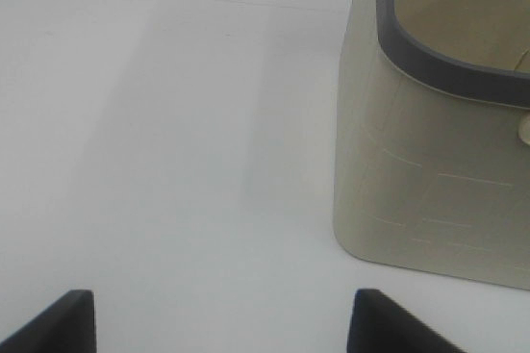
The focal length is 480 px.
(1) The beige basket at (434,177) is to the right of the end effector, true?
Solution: Yes
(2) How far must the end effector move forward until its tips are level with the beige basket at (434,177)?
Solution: 0.207 m
